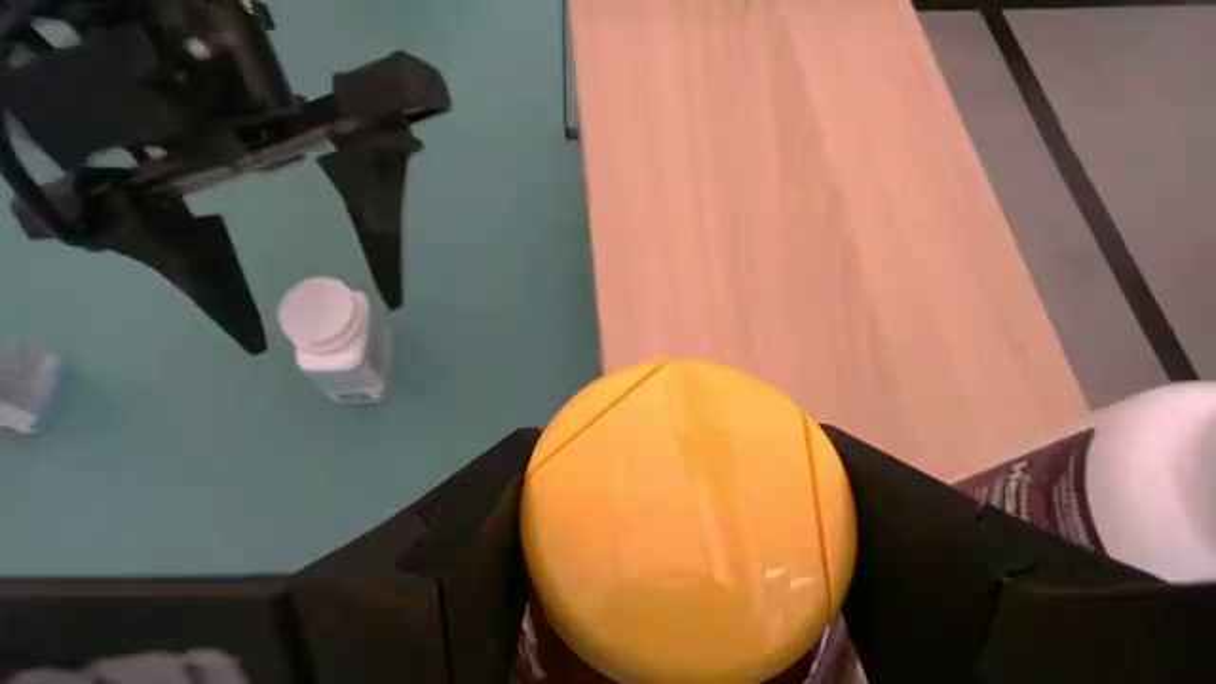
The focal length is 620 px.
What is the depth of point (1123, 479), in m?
0.140
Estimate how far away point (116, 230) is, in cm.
25.5
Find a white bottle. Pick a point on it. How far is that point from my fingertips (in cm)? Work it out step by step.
Where the fingertips would meet: pixel (671, 449), depth ≈ 10.9 cm
White bottle: pixel (335, 333), depth ≈ 31.8 cm
Ahead = object depth - fingertip depth = 31.8 - 10.9 = 20.9 cm
Right of the fingertips ≈ -15.4 cm
Down from the fingertips ≈ -2.4 cm
Straight-line distance = √(ahead² + right² + down²) = √(20.9² + (-15.4)² + (-2.4)²) = 26.1 cm
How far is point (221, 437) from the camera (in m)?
0.376
